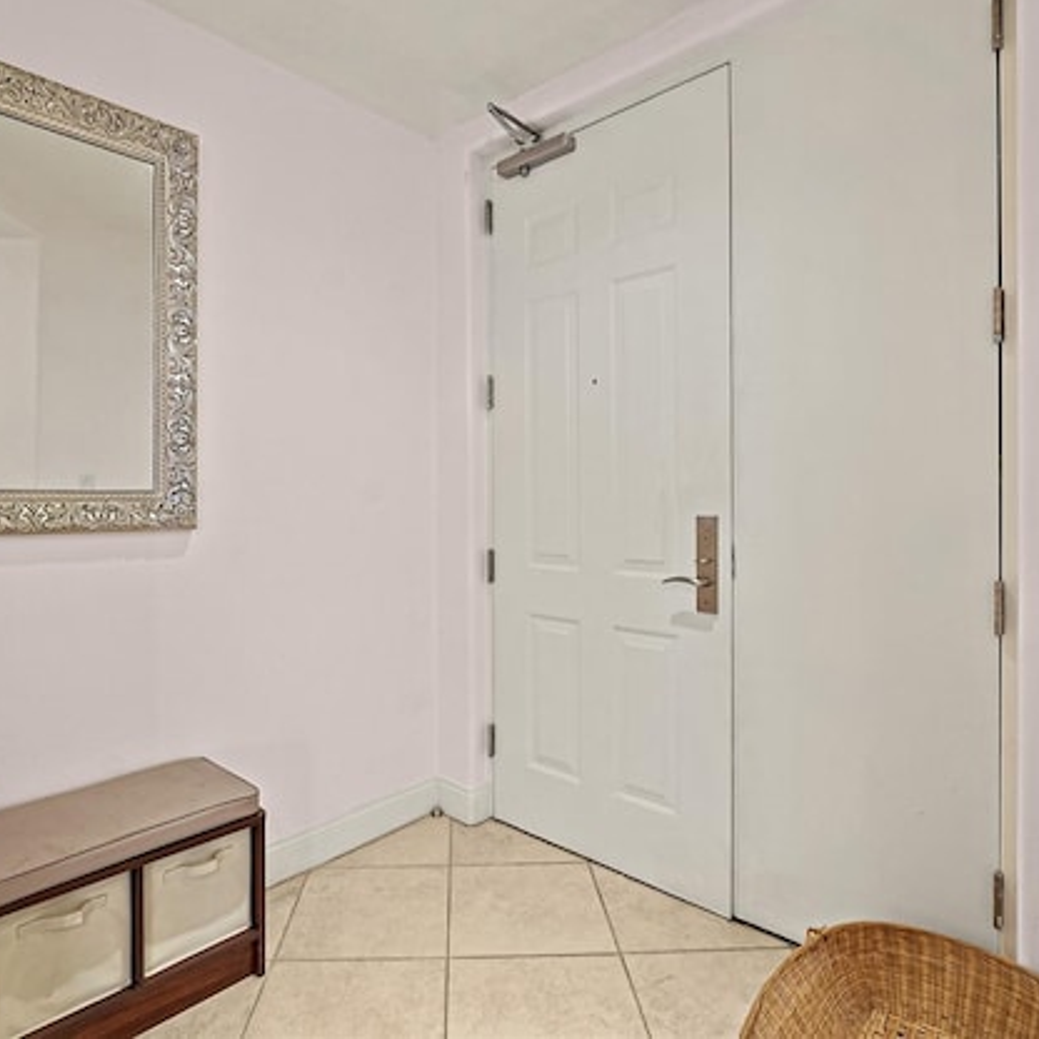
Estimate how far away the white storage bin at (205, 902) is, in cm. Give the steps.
Edges: (250, 828), (146, 975)
Actual size ≈ 41.3 cm
Apparent size = √((250 − 146)² + (975 − 828)²) = 180 px
Focal length ≈ 730 px
Depth = focal length × actual size ÷ apparent size = 730 × 41.3 ÷ 180 = 167.5 cm
